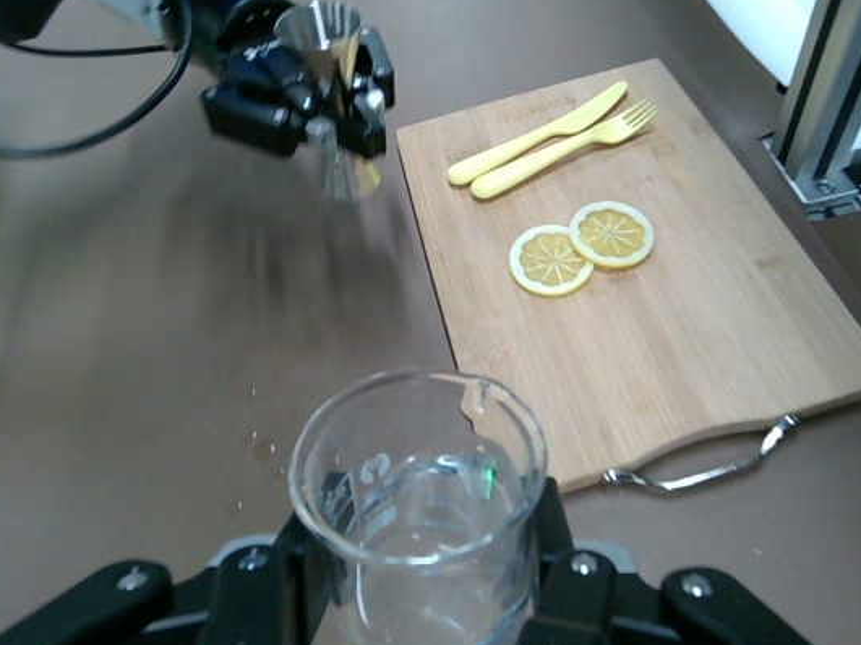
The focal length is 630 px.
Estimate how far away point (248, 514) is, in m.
0.371
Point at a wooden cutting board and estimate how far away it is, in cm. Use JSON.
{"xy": [723, 336], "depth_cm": 37.8}
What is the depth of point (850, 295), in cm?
40.1
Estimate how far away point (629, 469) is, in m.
0.346
